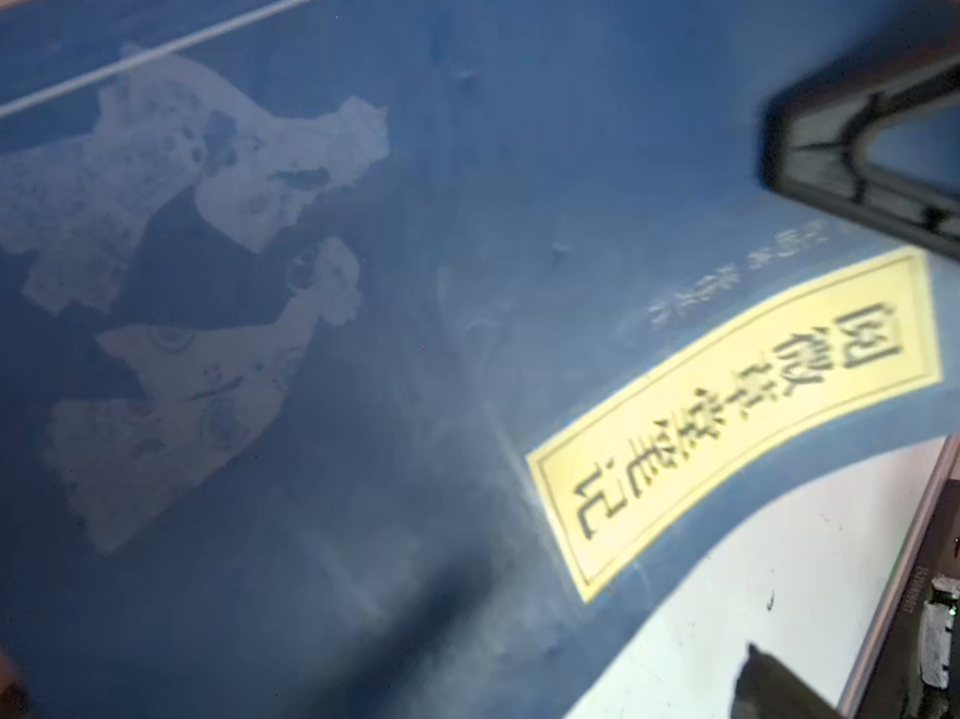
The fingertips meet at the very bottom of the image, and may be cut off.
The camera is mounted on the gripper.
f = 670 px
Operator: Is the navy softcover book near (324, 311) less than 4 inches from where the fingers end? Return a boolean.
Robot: true
